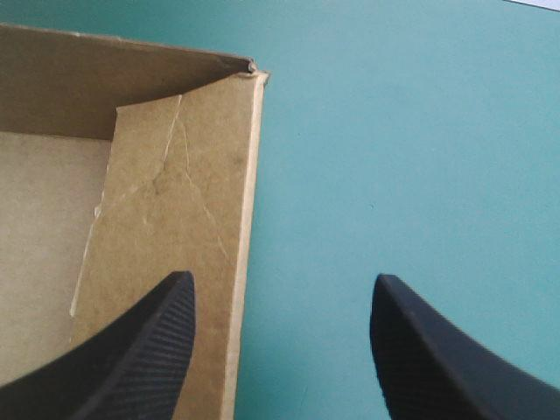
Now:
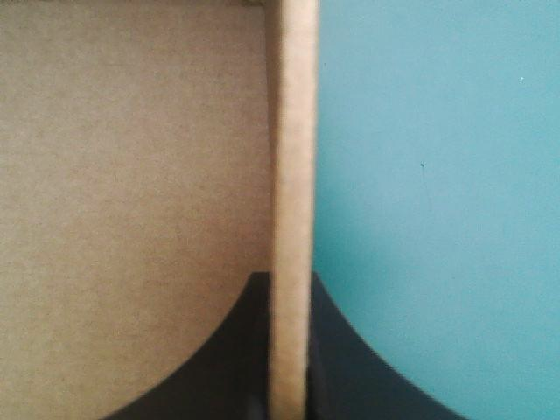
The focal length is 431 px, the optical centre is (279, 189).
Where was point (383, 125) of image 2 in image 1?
[348, 173]
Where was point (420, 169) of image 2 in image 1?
[376, 205]
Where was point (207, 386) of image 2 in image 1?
on the gripper
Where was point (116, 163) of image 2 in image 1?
[193, 141]
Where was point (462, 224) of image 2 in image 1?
[409, 245]
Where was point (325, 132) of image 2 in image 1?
[306, 176]
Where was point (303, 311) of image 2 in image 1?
moved
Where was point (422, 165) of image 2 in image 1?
[377, 202]
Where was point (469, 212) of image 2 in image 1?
[413, 236]
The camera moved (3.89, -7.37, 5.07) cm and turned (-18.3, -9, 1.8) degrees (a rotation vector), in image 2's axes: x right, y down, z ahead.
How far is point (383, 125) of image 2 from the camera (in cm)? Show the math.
Same point in image 1: (348, 173)
Lens distortion: small
With the camera's turn undone = (348, 173) rotated by (18.3, 9, -1.8) degrees = (425, 21)
Disparity in y = 21 - 125 = -104 px
Pixels from centre = 21 - 189 = -168 px
Depth = (focal length × move down - pixels from centre × move ahead) / disparity = (431 × (-7.37) - (-168) × 5.07) / (-104) = (-3176.47 - (-851.76)) / (-104) = -2324.71 / (-104) = 22.4 cm
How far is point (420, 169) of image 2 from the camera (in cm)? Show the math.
Same point in image 1: (376, 205)
Lens distortion: small
With the camera's turn undone = (376, 205) rotated by (18.3, 9, -1.8) degrees = (455, 56)
Disparity in y = 56 - 169 = -113 px
Pixels from centre = 56 - 189 = -133 px
Depth = (focal length × move down - pixels from centre × move ahead) / disparity = (431 × (-7.37) - (-133) × 5.07) / (-113) = (-3176.47 - (-674.31)) / (-113) = -2502.16 / (-113) = 22.1 cm
